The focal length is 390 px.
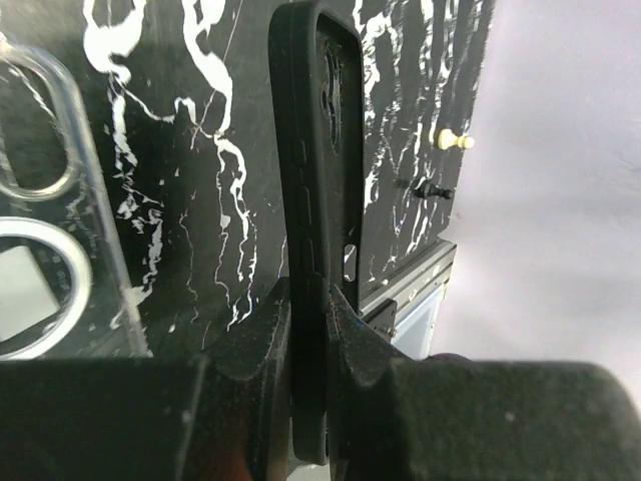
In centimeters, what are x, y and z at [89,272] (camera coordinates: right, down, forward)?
(-8.6, 1.1, 15.0)

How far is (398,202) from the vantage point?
372mm

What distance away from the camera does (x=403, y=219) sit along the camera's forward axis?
0.393 metres

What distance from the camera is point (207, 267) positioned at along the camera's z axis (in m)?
0.201

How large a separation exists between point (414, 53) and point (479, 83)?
19.4 centimetres

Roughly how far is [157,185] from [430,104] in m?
0.288

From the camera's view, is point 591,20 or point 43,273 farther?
point 591,20

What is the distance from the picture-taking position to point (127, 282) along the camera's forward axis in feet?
0.543

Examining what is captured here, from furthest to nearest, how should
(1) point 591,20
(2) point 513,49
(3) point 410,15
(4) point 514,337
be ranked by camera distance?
(4) point 514,337 > (2) point 513,49 > (1) point 591,20 > (3) point 410,15

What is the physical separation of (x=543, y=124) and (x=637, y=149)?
0.307 ft

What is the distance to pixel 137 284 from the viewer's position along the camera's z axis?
171 mm

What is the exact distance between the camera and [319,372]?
4.40 inches

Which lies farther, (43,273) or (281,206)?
(281,206)

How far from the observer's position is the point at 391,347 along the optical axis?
8.5 centimetres

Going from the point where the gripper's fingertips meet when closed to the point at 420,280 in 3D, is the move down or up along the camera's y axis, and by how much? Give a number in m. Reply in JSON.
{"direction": "down", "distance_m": 0.028}

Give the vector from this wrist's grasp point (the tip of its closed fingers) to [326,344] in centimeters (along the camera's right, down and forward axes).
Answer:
(0.6, 1.1, -3.7)

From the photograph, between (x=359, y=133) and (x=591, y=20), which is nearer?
(x=359, y=133)

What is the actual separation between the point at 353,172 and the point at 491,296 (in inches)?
18.56

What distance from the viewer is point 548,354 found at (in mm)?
532

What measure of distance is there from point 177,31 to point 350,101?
7.4 cm

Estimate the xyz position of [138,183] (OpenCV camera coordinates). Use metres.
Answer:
(-0.070, -0.024, 0.158)

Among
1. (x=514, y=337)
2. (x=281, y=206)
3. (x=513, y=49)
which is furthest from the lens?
(x=514, y=337)

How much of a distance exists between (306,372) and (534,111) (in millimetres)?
466

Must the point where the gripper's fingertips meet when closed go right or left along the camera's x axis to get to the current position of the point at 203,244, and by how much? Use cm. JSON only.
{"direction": "left", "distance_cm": 5.2}

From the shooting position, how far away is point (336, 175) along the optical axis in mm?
153

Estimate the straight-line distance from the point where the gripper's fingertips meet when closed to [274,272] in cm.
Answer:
10.1

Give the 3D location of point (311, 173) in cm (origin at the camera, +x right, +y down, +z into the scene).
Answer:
(0.0, -1.8, 10.0)
